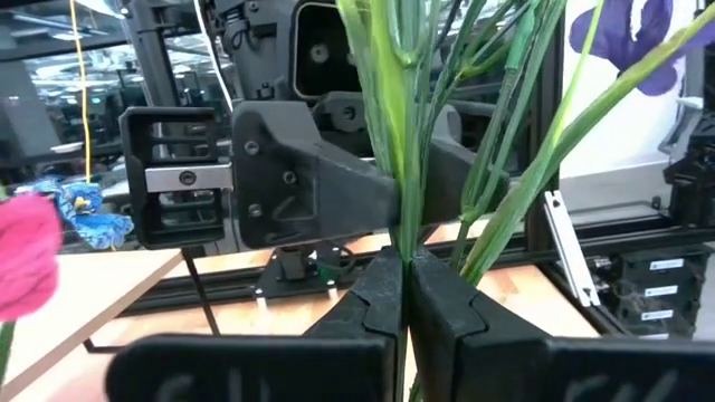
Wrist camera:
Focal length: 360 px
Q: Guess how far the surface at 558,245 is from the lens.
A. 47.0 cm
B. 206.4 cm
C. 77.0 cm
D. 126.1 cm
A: A
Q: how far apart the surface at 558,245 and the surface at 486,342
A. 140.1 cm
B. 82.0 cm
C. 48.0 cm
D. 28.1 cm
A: C
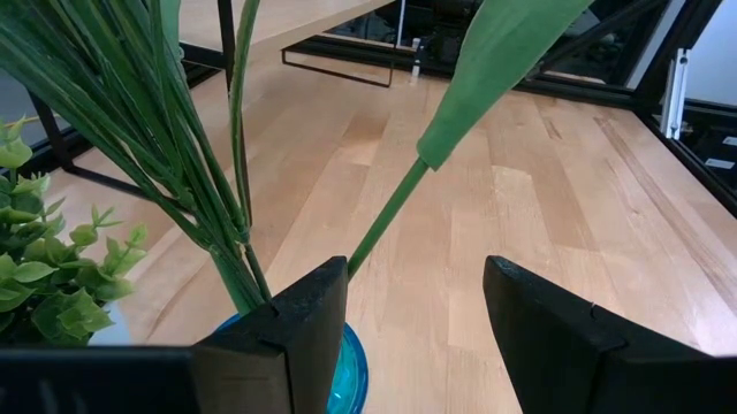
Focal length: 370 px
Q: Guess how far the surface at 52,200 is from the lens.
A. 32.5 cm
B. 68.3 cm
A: A
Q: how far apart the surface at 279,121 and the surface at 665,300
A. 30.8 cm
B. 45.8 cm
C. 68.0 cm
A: B
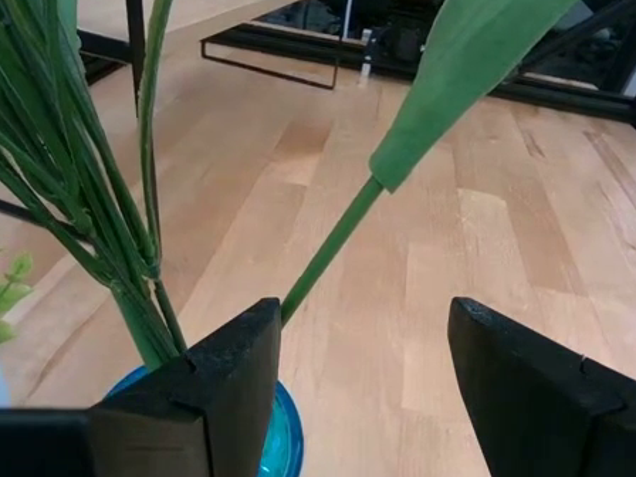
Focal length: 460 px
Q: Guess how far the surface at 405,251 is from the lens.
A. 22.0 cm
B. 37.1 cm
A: B
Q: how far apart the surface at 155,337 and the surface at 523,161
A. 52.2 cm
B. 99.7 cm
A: A
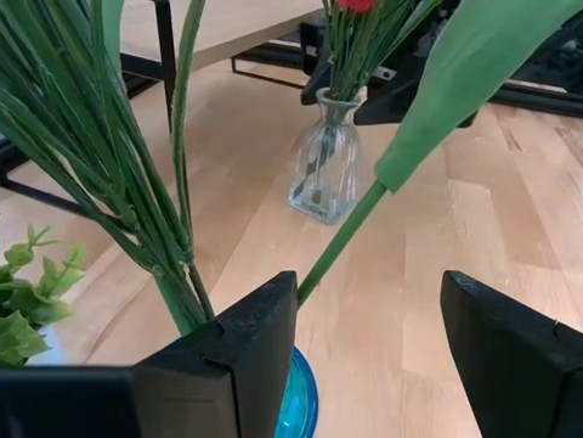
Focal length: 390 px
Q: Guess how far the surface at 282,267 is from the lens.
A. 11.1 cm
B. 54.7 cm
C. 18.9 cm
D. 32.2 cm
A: D
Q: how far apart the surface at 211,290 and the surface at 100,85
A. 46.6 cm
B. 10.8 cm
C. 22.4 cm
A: C
